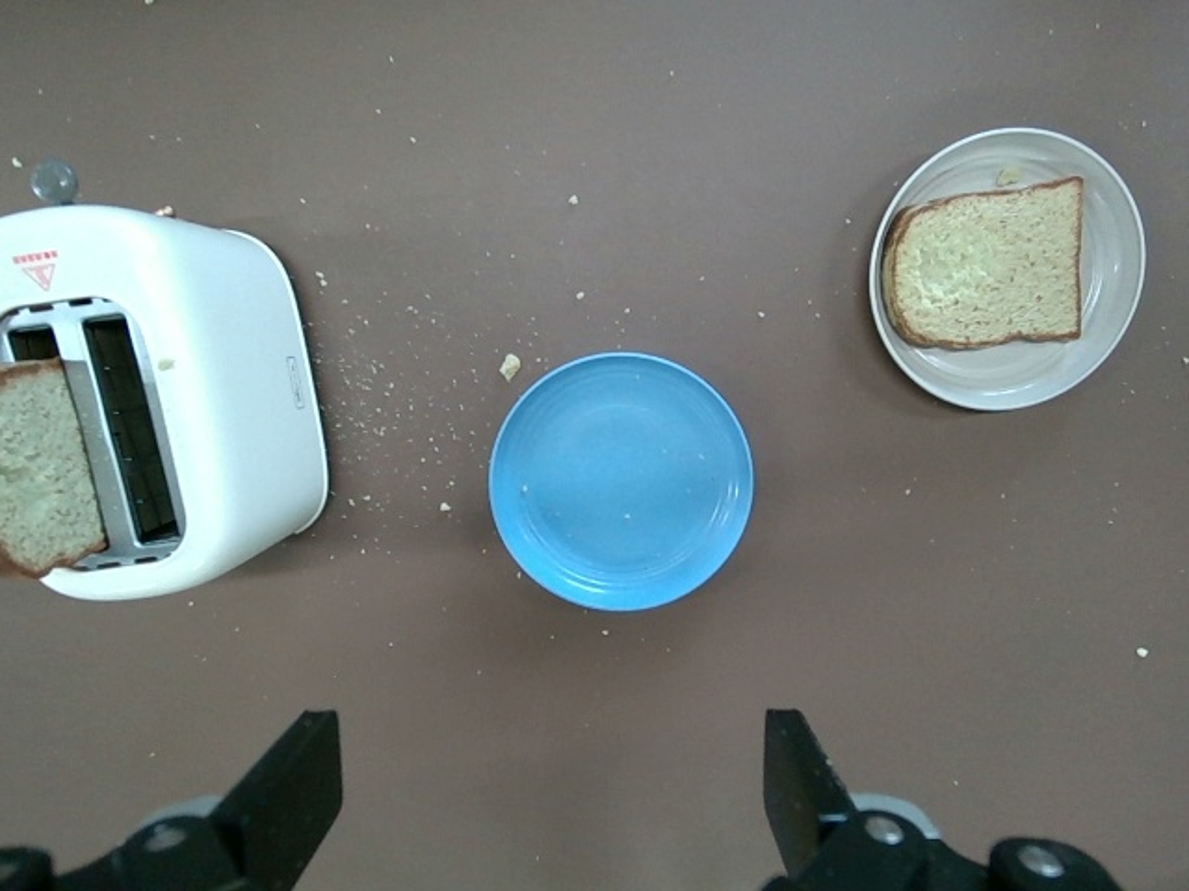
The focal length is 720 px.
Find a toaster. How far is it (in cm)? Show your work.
Position in the image: (171, 320)
Edges: (125, 209), (198, 584)
Size in the image = √((198 - 125)² + (584 - 209)²) = 382 px
Physical size ≈ 21.1 cm
Distance = focal length × physical size / size in the image = 720 × 21.1 / 382 = 39.8 cm
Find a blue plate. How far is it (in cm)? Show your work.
Position in the image: (621, 459)
Edges: (489, 481), (751, 481)
Size in the image = 751 - 489 = 262 px
Physical size ≈ 19.7 cm
Distance = focal length × physical size / size in the image = 720 × 19.7 / 262 = 54.1 cm
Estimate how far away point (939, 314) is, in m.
0.518
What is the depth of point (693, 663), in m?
0.588
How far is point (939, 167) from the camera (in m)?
0.509
